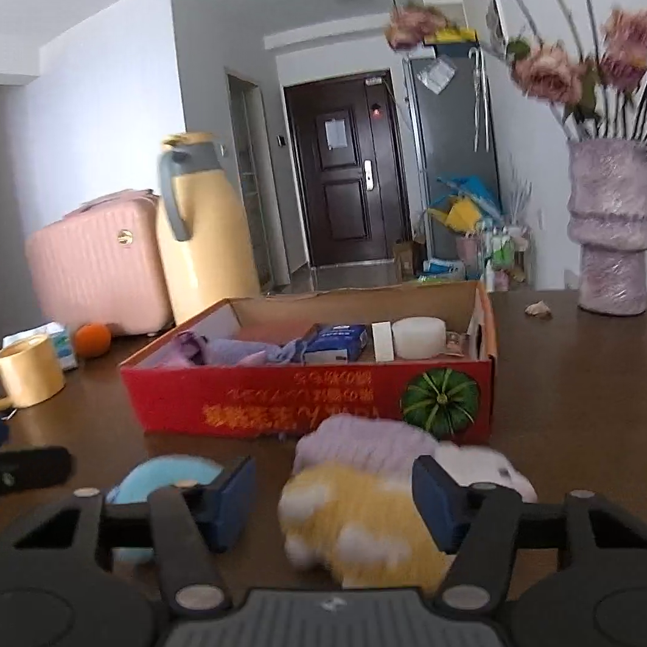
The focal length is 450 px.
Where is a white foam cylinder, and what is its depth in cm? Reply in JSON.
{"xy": [420, 337], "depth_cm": 47.9}
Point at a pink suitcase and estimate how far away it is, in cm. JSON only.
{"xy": [95, 263], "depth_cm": 67.6}
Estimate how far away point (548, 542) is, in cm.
8.5
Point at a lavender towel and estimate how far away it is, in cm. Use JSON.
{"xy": [383, 447], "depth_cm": 27.6}
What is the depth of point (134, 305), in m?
0.698
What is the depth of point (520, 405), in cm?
36.9
